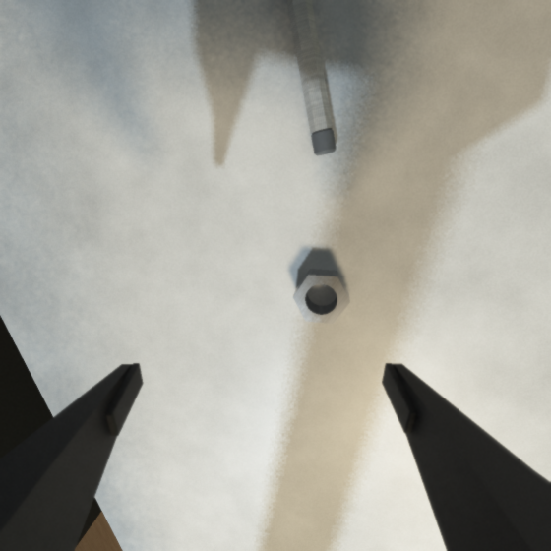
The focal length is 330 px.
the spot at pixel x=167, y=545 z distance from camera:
25.9 cm
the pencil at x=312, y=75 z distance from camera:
15.0 cm
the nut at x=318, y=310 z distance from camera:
18.1 cm
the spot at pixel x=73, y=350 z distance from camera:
22.5 cm
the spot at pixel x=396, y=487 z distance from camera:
21.1 cm
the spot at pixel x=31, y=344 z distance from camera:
23.0 cm
